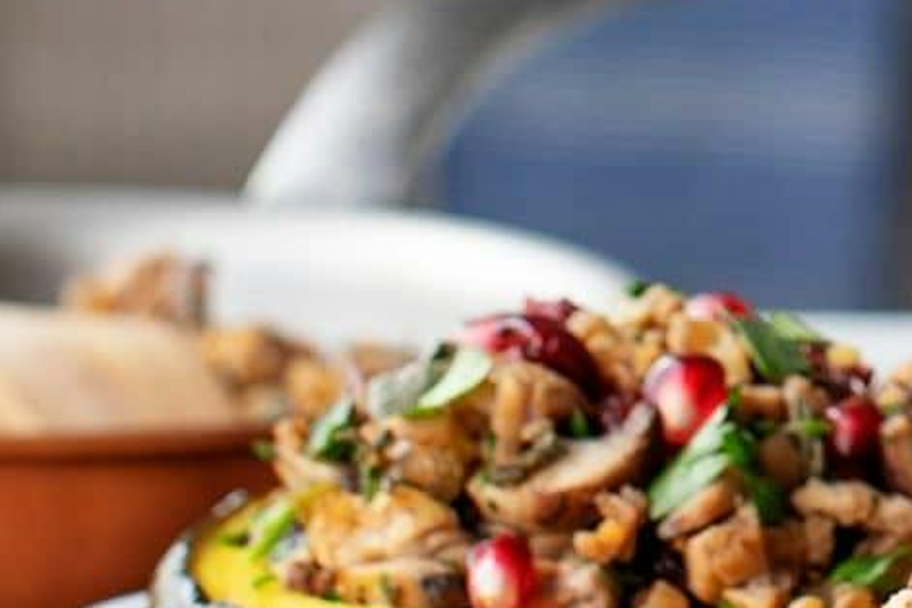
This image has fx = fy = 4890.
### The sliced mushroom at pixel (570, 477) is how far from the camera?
70.6 centimetres

